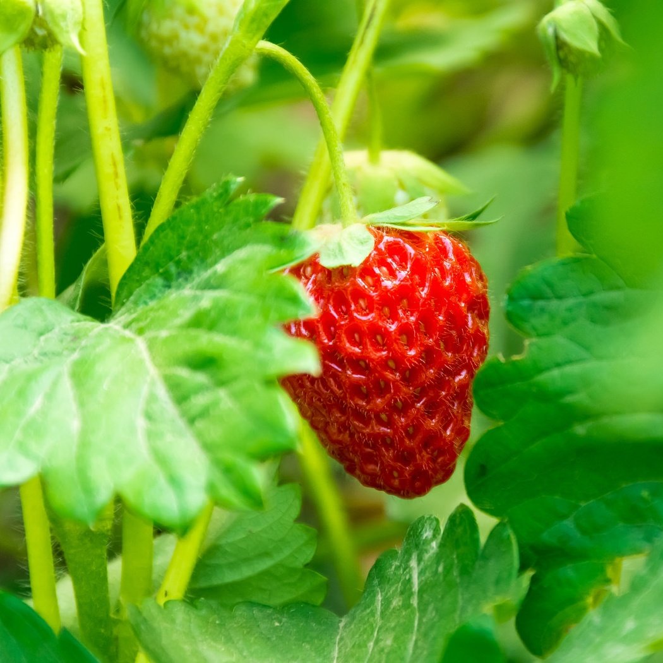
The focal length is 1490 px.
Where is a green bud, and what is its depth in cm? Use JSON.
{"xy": [399, 181], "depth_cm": 23.3}
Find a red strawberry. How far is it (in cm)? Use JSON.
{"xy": [394, 357], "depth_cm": 18.8}
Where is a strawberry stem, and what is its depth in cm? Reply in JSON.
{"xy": [46, 170], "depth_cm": 18.8}
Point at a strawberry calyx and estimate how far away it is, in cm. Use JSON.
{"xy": [395, 218], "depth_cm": 18.9}
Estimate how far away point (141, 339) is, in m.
0.161
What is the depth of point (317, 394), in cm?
19.2
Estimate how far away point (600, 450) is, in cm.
18.2
